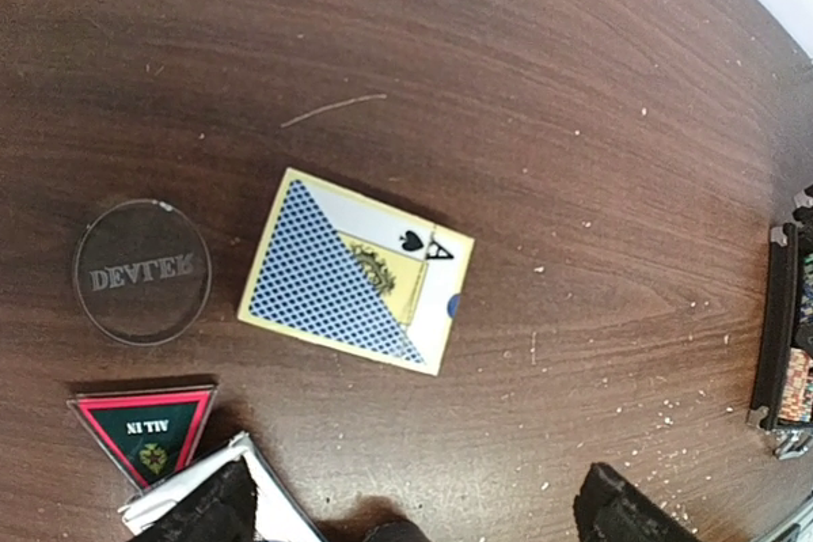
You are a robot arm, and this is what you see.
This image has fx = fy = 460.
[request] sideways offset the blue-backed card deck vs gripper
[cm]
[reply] 2.6 cm to the left.
